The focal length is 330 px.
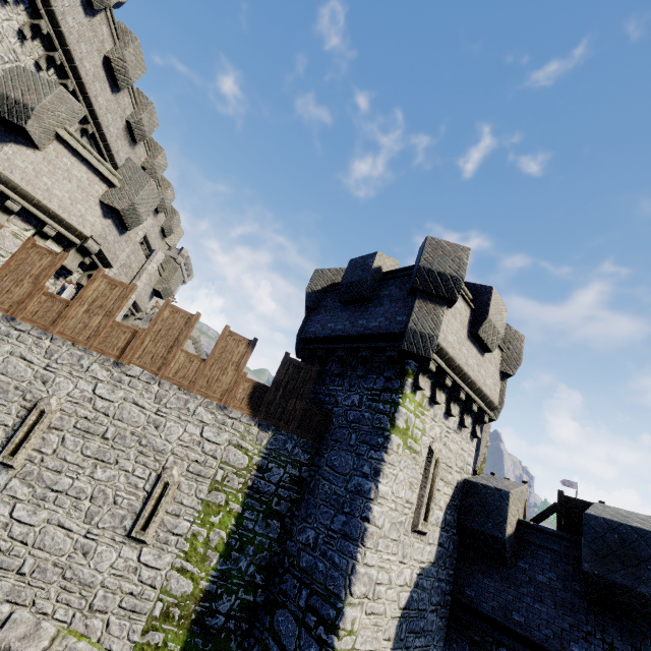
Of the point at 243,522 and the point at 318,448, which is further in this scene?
the point at 318,448

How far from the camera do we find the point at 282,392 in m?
9.87

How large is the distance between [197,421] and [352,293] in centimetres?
625

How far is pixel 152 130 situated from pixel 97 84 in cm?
396

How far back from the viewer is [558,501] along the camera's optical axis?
9.77m

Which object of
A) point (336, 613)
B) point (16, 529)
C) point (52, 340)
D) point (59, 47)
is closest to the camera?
point (336, 613)

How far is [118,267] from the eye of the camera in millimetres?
13680

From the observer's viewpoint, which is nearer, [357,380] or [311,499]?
[311,499]

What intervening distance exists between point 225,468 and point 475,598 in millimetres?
7894

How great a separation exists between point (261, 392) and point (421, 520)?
554cm

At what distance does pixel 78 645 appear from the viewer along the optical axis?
693cm

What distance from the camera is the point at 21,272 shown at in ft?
29.6

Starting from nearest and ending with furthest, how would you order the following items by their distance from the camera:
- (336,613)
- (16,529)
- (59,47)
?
(336,613), (16,529), (59,47)

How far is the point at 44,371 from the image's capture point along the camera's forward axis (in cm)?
843

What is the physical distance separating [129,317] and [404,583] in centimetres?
1715

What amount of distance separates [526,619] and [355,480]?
5.61 meters

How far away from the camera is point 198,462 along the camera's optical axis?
8.70 meters

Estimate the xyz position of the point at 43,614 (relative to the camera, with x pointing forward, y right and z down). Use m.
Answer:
(7.02, -6.09, 6.24)

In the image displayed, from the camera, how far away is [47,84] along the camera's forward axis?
9.84 meters

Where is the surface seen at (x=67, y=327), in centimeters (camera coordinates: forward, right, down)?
(889, -704, 4)

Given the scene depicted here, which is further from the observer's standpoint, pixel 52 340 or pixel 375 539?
pixel 52 340

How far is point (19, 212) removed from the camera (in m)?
10.3

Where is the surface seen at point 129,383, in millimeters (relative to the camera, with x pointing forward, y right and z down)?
(8859, -5329, 1592)
